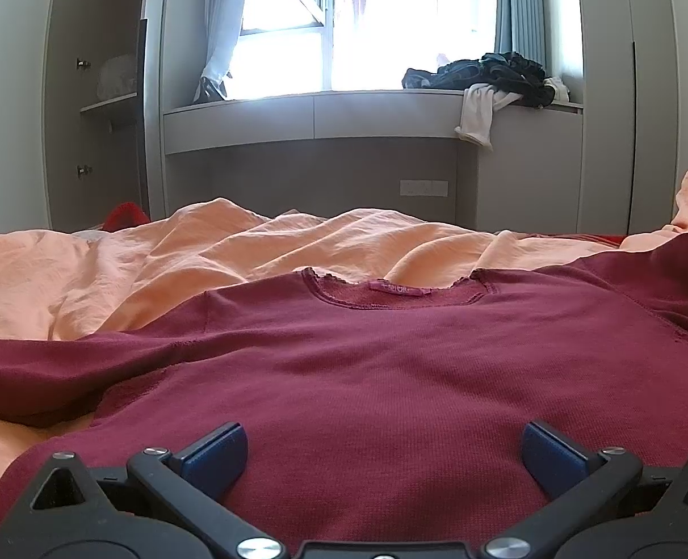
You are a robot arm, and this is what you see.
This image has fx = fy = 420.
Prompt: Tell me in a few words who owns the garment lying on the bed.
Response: Can't tell from the photo.

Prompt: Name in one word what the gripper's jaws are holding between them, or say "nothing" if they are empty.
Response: Nothing

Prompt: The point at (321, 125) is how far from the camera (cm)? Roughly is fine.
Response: 168

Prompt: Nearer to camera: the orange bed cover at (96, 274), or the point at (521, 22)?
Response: orange bed cover at (96, 274)

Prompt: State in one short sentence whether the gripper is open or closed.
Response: The gripper is open.

